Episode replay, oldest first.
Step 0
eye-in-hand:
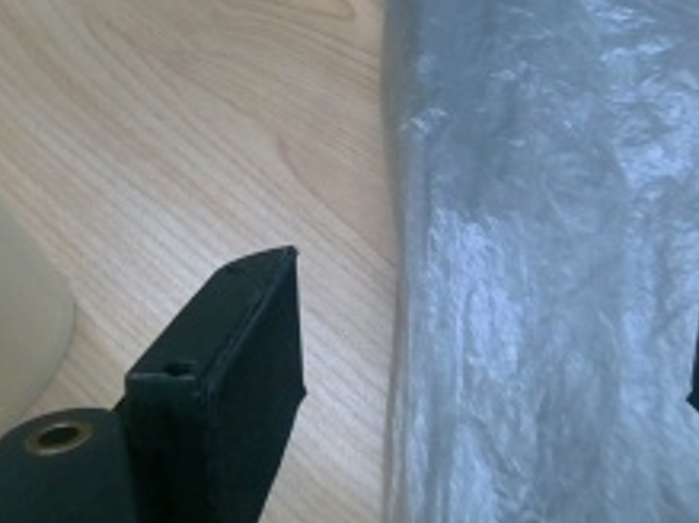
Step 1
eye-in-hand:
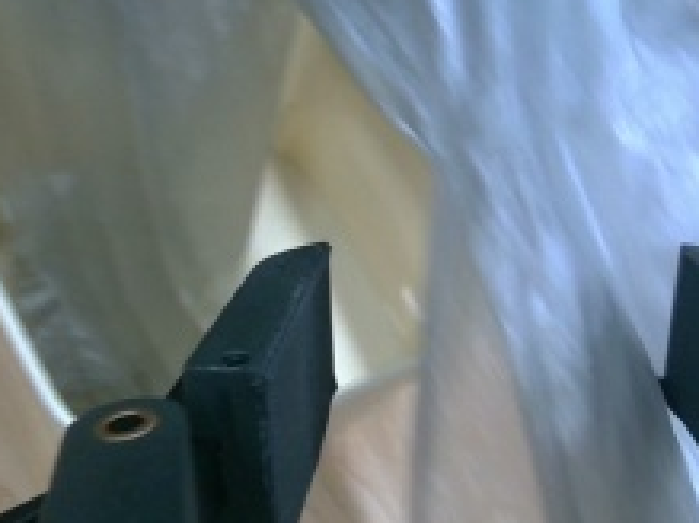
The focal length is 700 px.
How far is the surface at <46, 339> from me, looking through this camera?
28.4 cm

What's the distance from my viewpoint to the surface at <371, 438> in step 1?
30.1 cm

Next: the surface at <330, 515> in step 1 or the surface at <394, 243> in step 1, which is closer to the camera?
The surface at <330, 515> in step 1

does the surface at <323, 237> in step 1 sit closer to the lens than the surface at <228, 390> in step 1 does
No

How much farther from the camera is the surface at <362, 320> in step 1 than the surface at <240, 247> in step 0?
14.6 cm

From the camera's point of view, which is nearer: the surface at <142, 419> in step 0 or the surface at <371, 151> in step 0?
The surface at <142, 419> in step 0

